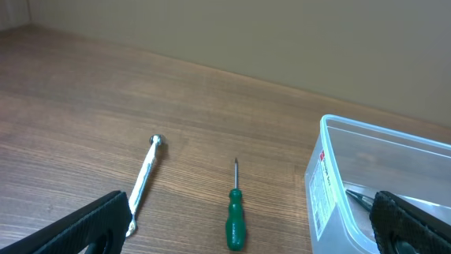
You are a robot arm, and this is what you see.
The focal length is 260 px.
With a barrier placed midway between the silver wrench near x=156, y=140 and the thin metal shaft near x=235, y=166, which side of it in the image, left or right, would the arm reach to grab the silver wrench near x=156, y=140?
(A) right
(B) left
(B)
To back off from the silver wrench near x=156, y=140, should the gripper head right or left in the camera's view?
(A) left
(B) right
(B)
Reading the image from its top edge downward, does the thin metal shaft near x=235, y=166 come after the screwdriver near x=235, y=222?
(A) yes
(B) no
(B)
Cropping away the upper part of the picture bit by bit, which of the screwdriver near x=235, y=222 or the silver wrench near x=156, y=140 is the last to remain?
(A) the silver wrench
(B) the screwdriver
(B)
